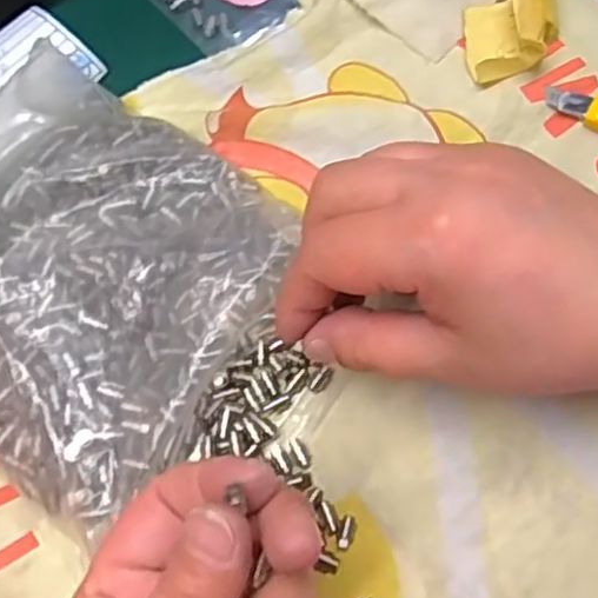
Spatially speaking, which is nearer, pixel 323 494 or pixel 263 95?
pixel 323 494

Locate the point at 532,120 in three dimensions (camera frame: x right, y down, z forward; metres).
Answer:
(0.099, -0.076, 0.298)

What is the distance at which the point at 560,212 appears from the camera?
0.207m

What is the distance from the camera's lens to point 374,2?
1.070 ft

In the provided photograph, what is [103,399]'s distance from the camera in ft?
0.933

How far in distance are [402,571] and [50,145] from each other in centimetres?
22.6

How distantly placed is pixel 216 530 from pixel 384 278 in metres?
0.077

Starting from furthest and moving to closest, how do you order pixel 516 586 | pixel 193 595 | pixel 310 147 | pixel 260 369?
pixel 310 147 > pixel 260 369 > pixel 516 586 > pixel 193 595

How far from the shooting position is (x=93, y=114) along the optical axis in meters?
0.335

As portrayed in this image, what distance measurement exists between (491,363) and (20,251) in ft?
0.642

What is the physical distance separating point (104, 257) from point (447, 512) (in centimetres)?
15.8

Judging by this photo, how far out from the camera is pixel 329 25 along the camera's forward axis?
33.1 cm

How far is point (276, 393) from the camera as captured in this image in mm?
284

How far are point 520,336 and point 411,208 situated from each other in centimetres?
4.7

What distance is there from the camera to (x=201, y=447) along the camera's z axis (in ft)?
0.925

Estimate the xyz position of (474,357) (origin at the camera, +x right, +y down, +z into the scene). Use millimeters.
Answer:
(52, 17, 213)

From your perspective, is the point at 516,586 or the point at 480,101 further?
the point at 480,101

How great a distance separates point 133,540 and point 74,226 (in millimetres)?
131

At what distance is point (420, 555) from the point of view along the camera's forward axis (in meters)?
0.258

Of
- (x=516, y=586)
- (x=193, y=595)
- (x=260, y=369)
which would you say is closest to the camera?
(x=193, y=595)

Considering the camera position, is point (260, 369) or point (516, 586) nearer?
point (516, 586)

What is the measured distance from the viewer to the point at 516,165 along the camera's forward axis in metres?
0.217

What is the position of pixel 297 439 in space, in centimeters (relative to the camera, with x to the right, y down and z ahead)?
(0.1, 4.9, 27.9)
